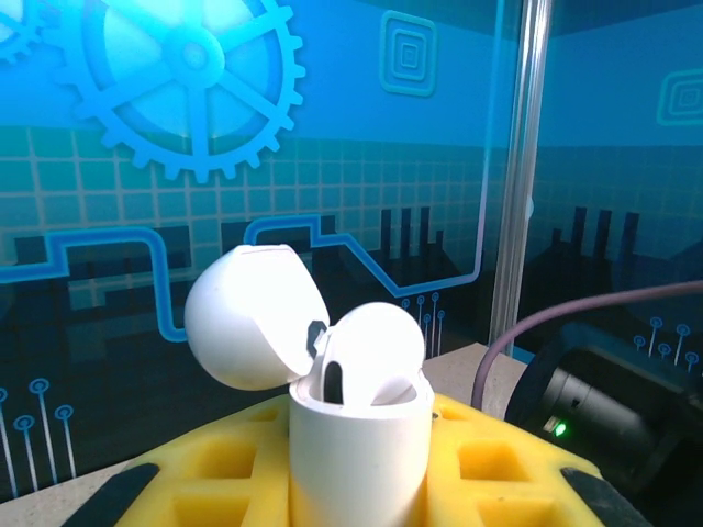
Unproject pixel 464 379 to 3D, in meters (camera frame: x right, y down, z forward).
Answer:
(0.198, 0.205, 0.751)

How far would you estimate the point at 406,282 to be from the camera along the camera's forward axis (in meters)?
0.758

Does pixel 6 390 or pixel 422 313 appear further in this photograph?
pixel 422 313

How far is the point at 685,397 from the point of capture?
7.35 inches

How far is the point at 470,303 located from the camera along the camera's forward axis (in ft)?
2.853

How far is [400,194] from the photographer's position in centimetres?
71.2

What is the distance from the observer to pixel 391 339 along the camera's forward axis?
64 mm

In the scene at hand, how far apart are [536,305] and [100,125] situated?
0.795 metres

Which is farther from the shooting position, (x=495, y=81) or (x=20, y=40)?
(x=495, y=81)

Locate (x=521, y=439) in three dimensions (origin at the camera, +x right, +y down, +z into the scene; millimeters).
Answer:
(26, 27, 65)

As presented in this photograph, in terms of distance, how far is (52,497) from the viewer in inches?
18.66

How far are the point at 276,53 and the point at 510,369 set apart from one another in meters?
0.658

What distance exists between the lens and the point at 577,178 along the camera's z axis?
29.97 inches

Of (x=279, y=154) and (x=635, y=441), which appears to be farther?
(x=279, y=154)

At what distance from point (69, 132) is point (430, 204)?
53.4 centimetres

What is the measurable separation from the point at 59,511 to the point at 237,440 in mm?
547

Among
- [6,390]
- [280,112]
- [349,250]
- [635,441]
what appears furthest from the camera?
[349,250]

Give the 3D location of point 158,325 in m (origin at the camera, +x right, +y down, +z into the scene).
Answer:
(-0.242, 0.079, 0.534)

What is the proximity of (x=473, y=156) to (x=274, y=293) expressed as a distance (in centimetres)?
79.3

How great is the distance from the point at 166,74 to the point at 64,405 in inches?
15.76

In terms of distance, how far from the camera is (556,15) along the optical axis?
759 millimetres

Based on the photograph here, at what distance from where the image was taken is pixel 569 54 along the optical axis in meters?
0.748

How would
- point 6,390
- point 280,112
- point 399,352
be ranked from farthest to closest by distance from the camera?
1. point 280,112
2. point 6,390
3. point 399,352
